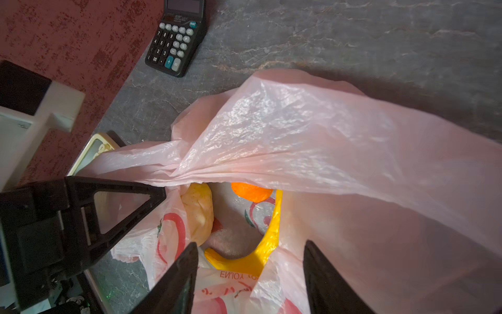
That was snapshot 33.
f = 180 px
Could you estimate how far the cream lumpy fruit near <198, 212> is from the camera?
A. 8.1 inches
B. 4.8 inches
A
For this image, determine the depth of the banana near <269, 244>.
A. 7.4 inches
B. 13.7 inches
A
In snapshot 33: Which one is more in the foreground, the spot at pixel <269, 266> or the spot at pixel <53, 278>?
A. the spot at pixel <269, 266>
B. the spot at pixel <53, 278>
B
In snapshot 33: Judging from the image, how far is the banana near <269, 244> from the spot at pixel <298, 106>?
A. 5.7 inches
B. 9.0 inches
A
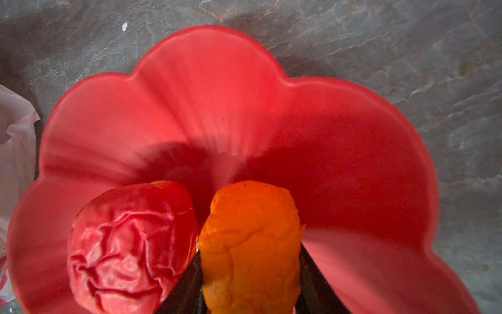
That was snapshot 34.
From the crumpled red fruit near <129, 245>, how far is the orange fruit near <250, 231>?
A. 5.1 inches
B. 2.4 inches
B
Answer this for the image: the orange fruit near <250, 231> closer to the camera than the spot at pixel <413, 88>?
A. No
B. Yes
B
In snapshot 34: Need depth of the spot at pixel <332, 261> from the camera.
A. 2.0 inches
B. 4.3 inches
B
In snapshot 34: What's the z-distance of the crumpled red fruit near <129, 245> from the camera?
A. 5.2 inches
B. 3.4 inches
B
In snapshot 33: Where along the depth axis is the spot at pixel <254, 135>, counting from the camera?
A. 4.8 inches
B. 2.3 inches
A
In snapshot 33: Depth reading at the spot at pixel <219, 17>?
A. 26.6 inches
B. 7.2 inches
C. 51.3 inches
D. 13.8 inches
D
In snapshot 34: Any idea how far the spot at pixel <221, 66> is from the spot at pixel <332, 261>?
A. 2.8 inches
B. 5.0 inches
B
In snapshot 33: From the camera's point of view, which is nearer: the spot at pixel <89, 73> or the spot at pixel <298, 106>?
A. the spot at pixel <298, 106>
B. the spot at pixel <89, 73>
A
